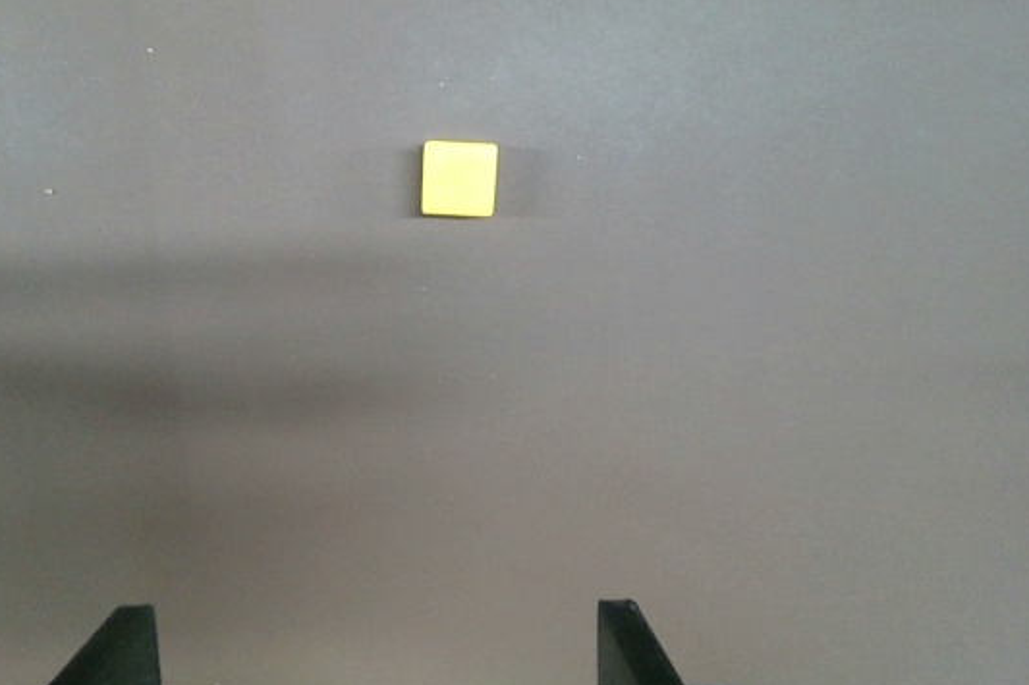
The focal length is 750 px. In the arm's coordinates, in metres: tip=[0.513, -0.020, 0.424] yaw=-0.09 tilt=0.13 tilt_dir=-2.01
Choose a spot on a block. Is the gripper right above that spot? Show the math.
Block: pixel (458, 170)
Spot straight below the gripper: (432, 287)
Error right in the image ≈ 0.021 m
Error up in the image ≈ 0.088 m
Image right, in the arm's axes = (cos(yaw), sin(yaw)) = (cos(-0.09), sin(-0.09)) = (0.996, -0.090)
Image up, in the arm's axes = (-sin(yaw), cos(yaw)) = (0.090, 0.996)
Move = error right × image right + error up × image up = 0.021 × (0.996, -0.090) + 0.088 × (0.090, 0.996) = (0.029, 0.086) m
New position = tip + move = (0.513, -0.020) + (0.029, 0.086) = (0.542, 0.066) m
Distance to move = √(0.029² + 0.086²) = 0.091 m
Lined up (within 0.02 m)? 0.091 ≥ 0.02, so no
